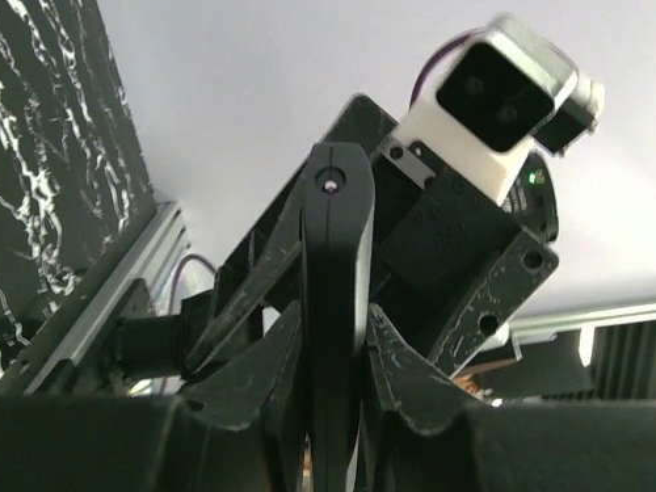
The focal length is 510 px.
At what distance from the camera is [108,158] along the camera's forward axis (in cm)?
56.9

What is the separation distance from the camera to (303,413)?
0.362 ft

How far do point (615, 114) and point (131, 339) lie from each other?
0.713 m

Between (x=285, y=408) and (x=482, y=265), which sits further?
(x=482, y=265)

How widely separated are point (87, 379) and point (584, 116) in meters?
0.432

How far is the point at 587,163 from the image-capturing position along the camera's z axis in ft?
2.516

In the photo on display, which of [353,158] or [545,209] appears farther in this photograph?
[545,209]

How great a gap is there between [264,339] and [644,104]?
0.809 metres

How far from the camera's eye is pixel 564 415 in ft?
0.109

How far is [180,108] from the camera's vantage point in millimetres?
719

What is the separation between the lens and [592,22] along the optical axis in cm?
67.6

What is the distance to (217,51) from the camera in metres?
0.686

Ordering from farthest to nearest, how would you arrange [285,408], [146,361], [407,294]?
[146,361] > [407,294] > [285,408]

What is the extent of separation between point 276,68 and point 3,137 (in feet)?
1.272

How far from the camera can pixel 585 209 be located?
80.1 cm

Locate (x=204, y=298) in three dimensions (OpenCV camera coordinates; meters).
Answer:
(-0.117, 0.050, 0.487)

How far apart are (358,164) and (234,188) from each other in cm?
69.6

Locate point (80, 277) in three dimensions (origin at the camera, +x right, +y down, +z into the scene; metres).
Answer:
(-0.230, 0.029, 0.480)

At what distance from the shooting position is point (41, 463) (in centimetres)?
3.2

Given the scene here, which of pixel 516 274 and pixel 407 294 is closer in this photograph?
pixel 516 274

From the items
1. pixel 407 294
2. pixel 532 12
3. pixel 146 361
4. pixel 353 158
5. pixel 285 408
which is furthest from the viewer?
pixel 532 12

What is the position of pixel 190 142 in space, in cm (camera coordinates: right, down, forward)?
(-19.8, -15.0, 74.3)

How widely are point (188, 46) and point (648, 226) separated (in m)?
0.759
